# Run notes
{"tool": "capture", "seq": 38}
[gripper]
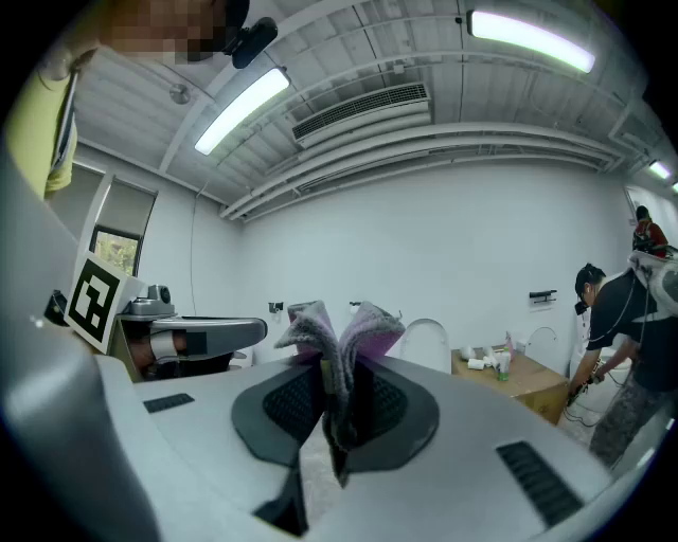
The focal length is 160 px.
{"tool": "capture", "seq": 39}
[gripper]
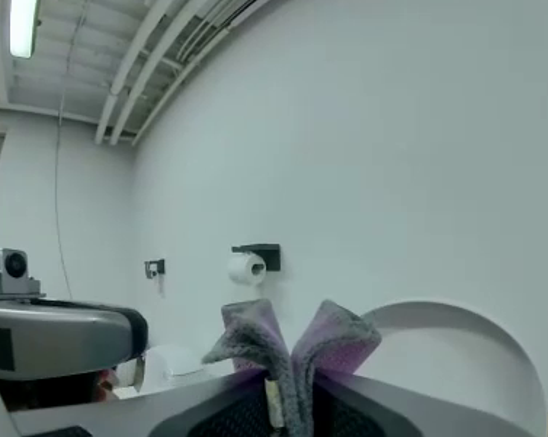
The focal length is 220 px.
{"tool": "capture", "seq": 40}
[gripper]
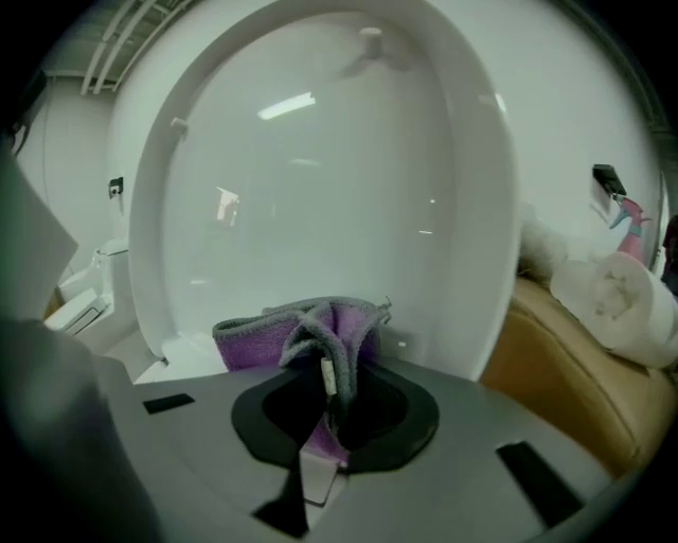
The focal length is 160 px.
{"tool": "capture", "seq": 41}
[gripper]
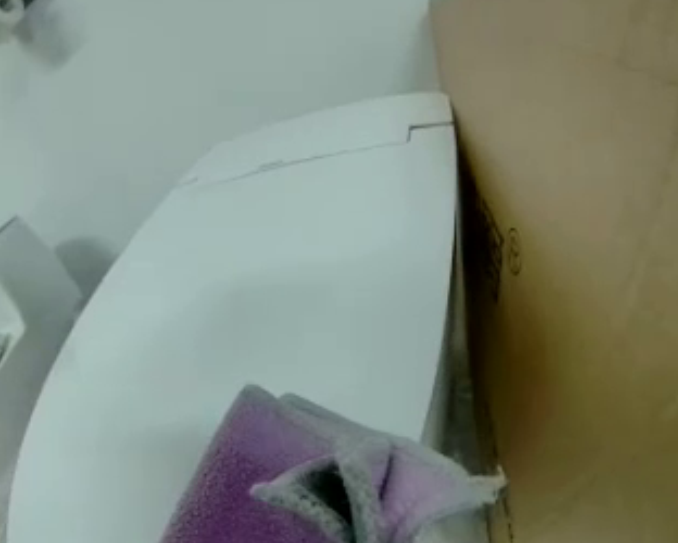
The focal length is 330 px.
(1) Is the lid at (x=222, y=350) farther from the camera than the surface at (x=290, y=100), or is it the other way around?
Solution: Farther: the surface at (x=290, y=100)
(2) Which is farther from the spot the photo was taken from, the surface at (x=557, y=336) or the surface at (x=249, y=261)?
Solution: The surface at (x=249, y=261) is deeper.
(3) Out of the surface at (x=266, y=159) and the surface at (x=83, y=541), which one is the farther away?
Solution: the surface at (x=266, y=159)
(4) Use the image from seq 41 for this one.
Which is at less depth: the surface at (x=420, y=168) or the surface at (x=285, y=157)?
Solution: the surface at (x=420, y=168)
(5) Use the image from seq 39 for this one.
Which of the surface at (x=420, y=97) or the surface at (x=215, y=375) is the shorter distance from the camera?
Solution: The surface at (x=420, y=97), by the look of it.
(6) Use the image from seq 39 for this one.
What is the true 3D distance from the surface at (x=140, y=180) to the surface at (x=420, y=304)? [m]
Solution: roughly 2.52 metres
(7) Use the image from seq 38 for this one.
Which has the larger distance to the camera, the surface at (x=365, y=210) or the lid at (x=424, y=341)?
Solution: The surface at (x=365, y=210), I'd say.
